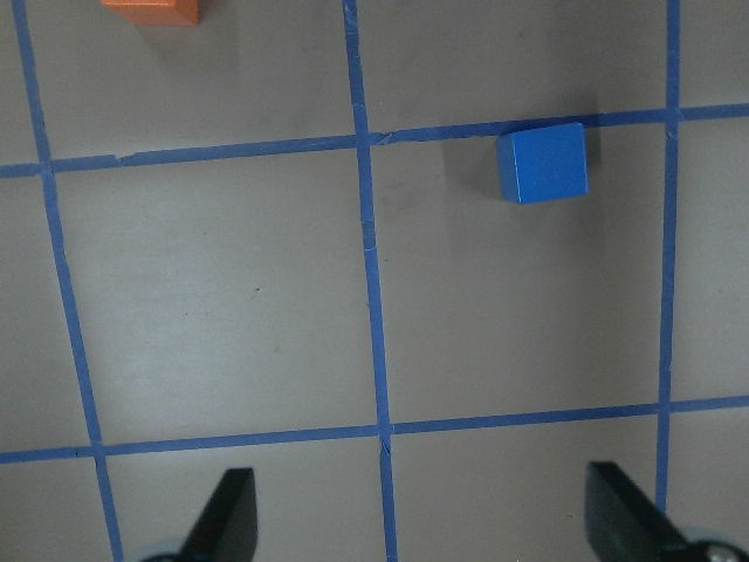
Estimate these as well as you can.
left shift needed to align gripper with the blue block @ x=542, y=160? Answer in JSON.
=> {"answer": false}
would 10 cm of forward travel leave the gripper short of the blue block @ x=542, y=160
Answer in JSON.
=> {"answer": true}
